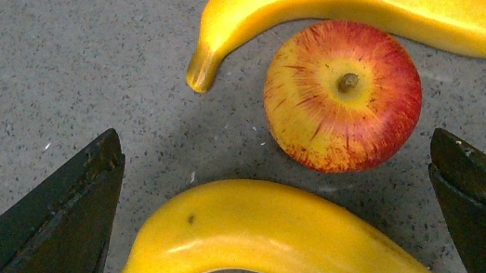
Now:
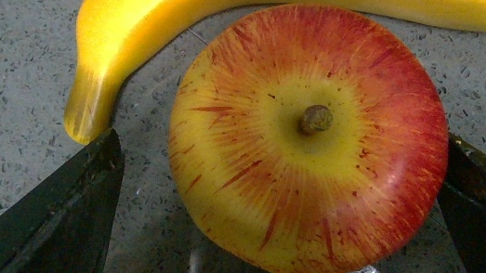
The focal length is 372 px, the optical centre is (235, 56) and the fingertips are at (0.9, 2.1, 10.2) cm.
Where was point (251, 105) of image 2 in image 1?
[316, 68]
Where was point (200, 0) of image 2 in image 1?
[282, 11]
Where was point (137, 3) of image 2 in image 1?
[243, 7]
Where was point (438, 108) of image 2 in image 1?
[416, 84]
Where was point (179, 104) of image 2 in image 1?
[276, 64]
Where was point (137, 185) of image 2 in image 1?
[226, 122]
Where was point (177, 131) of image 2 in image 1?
[273, 77]
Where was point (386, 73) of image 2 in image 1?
[390, 62]
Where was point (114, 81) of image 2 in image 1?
[220, 55]
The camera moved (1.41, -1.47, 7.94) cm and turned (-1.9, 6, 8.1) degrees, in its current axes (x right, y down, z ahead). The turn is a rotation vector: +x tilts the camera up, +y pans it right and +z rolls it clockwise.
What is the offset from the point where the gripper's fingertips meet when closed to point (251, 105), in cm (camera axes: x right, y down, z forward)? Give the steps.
Same point in image 1: (316, 68)
Lens distortion: small
Without the rotation = (316, 68) rotated by (1.9, -6, -8.1) degrees = (276, 47)
Shift in y = 47 − 105 = -58 px
Pixels from centre = 47 − 56 = -9 px
Depth = (focal length × move down − pixels from centre × move ahead) / shift = (372 × (-1.47) − (-9) × 7.94) / (-58) = (-546.84 − (-71.46)) / (-58) = -475.38 / (-58) = 8.2 cm
Right of the camera = (x − centre x) × depth / focal length = (251 − 235) × 8.2 / 372 = 0.4 cm
Down from the camera = (y − centre y) × depth / focal length = (105 − 56) × 8.2 / 372 = 1.1 cm
Offset = (right, down, depth) − fingertips = (0.4, 1.1, 8.2) − (0.9, 2.1, 10.2) = (-0.5, -1.0, -2.0) cm
Is that point where the fingertips would close? no
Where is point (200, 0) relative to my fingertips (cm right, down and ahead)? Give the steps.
Same point in image 1: (282, 11)
Lens distortion: small
Without the rotation = (282, 11) rotated by (1.9, -6, -8.1) degrees = (235, -5)
Shift in x = 235 − 200 = 35 px
Pixels from centre = 235 − 235 = 0 px
Depth = (focal length × move right − pixels from centre × move ahead) / shift = (372 × 1.41 − 0 × 7.94) / 35 = (524.52 − 0) / 35 = 524.52 / 35 = 15.0 cm
Right of the camera = (x − centre x) × depth / focal length = (200 − 235) × 15.0 / 372 = -1.4 cm
Down from the camera = (y − centre y) × depth / focal length = (0 − 56) × 15.0 / 372 = -2.3 cm
Offset = (right, down, depth) − fingertips = (-1.4, -2.3, 15.0) − (0.9, 2.1, 10.2) = (-2.3, -4.4, 4.8) cm
Is that point where the fingertips would close? no
